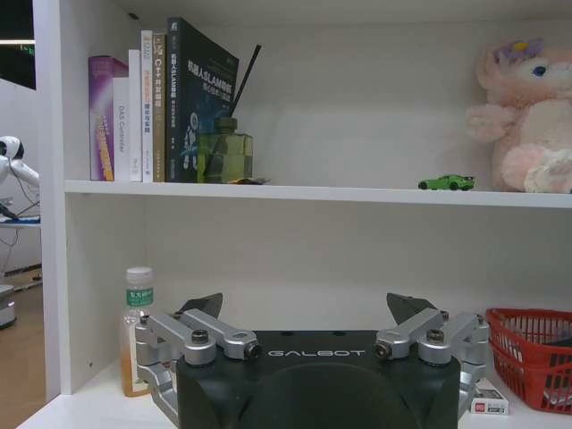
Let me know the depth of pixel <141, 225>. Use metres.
roughly 0.758 m
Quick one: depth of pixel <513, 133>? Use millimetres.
roughly 579 mm
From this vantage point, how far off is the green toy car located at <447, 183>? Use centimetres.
roughly 52.8 cm
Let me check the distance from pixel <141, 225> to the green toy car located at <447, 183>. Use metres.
roughly 0.605 m
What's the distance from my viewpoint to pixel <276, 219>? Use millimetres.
roughly 741 mm
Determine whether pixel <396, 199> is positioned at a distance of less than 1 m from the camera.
yep
